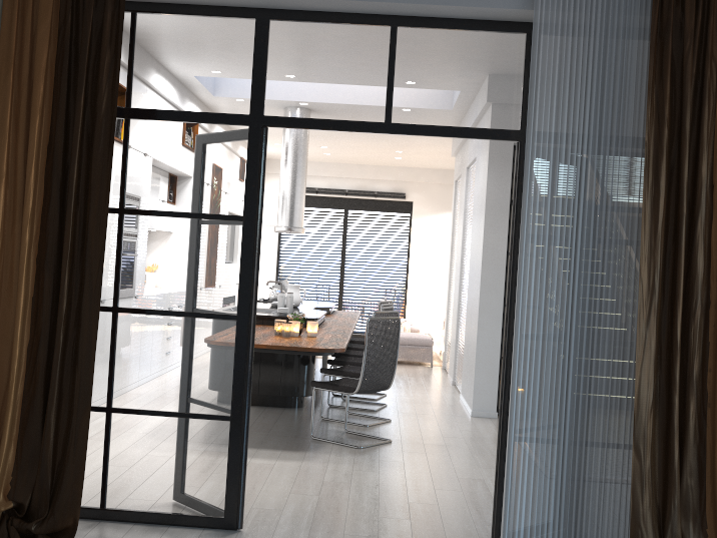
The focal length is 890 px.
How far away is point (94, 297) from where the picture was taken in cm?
421

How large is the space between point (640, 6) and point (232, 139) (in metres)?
2.11

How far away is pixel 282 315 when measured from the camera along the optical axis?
28.0 feet

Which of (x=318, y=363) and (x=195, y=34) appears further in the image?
(x=318, y=363)

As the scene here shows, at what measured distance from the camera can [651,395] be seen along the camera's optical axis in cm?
412

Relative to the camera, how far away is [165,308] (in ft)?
15.1

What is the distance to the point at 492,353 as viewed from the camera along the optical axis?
28.6 feet

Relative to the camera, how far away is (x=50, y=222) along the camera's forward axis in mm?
4285

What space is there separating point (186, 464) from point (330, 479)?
4.77ft

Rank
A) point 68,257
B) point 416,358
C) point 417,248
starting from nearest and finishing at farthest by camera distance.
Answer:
point 68,257, point 416,358, point 417,248

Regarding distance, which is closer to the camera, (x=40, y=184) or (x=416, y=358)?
(x=40, y=184)

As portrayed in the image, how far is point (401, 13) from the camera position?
14.8 feet

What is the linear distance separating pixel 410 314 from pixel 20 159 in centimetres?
1314

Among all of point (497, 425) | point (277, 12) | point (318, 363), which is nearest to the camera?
point (277, 12)

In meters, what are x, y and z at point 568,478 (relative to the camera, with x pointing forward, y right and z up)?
(4.30, 1.01, -1.01)

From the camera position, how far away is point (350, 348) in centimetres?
1026

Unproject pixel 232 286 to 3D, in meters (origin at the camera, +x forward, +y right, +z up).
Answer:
(4.59, -0.65, -0.09)

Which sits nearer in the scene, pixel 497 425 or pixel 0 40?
pixel 0 40

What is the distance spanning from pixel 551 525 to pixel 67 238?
269 cm

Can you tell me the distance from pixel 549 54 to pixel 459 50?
19.2 inches

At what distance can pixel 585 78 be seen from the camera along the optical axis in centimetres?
428

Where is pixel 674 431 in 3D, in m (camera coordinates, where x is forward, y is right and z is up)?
(4.13, 1.46, -0.75)

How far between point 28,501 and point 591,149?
3182 millimetres
